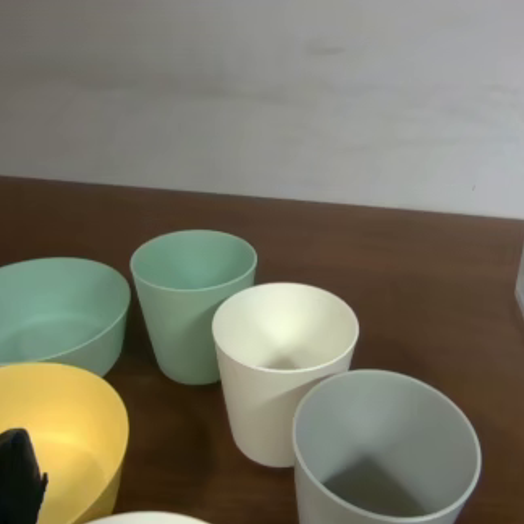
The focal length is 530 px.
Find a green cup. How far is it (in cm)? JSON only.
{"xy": [191, 266], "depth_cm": 37.1}
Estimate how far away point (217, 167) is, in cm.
62.1
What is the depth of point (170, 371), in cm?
35.0
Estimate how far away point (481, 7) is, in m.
0.509
